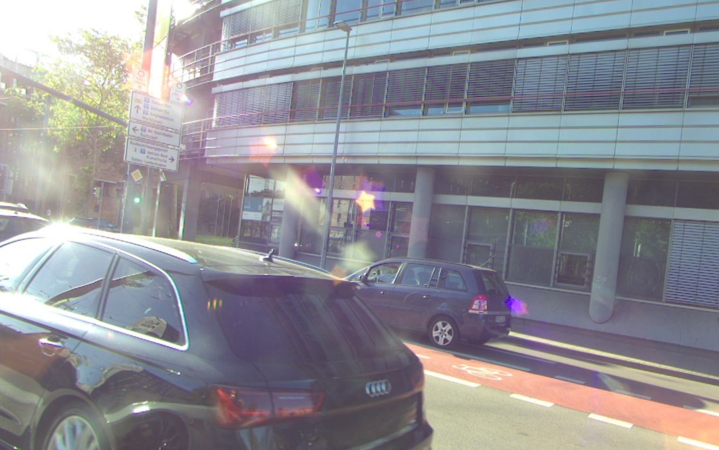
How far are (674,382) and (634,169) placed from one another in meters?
5.66

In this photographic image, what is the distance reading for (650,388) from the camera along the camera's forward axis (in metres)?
8.21

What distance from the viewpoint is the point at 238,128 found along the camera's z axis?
2235 centimetres

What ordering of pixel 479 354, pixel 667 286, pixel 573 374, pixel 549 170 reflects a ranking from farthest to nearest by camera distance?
pixel 549 170
pixel 667 286
pixel 479 354
pixel 573 374

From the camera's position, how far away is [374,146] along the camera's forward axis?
1761 centimetres

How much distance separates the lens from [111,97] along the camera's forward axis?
145 feet

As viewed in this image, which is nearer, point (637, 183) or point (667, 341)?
point (667, 341)

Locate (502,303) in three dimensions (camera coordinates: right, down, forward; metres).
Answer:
(2.65, 1.39, 9.35)

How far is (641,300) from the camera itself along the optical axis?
13118 mm

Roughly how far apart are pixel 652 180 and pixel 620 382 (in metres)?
7.23

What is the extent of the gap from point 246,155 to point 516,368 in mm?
15959

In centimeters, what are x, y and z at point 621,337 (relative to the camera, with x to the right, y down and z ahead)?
(678, 279, 1271)

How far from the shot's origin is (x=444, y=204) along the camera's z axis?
17010mm

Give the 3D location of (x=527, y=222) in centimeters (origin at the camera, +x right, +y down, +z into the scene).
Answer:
(518, -9, 1568)

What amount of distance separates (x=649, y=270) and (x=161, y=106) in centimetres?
2036

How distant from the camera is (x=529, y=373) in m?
8.24

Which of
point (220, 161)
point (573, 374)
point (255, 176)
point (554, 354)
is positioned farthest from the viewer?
point (255, 176)

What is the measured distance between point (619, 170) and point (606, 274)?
2654 mm

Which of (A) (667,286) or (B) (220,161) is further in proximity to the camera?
(B) (220,161)

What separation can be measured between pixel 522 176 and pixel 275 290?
47.4 ft

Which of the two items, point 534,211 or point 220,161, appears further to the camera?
point 220,161

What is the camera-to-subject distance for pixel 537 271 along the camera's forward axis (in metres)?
15.1

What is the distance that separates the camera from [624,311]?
1317cm
